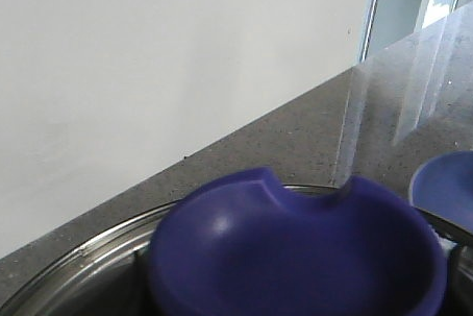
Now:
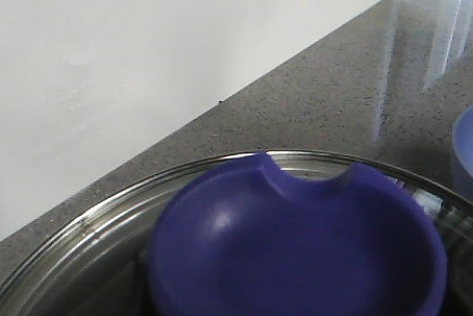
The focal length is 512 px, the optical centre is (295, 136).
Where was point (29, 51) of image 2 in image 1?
[13, 111]
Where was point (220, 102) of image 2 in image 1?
[184, 158]
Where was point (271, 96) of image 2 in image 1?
[232, 155]
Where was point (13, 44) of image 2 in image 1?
out of view
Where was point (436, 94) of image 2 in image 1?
[381, 164]
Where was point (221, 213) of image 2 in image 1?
moved
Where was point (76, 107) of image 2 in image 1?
[49, 160]
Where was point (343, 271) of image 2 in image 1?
on the gripper
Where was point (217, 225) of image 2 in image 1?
moved
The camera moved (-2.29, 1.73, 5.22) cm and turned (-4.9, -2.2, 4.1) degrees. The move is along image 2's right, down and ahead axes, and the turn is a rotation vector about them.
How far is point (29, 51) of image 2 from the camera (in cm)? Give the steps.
Match in image 1: (13, 111)
Lens distortion: small
Corrected for the turn = (13, 111) rotated by (4.9, 2.2, -4.1) degrees = (34, 87)
Shift in y = 87 − 51 = 36 px
Pixels from centre = 87 − 136 = -49 px
Depth = (focal length × move down − pixels from centre × move ahead) ÷ shift = (512 × 1.73 − (-49) × 5.22) ÷ 36 = (885.76 − (-255.78)) ÷ 36 = 1141.54 ÷ 36 = 31.7 cm
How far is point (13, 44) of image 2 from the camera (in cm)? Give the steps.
Match in image 1: out of view, so can't triangulate
Depth by eye ≈ 31.0 cm
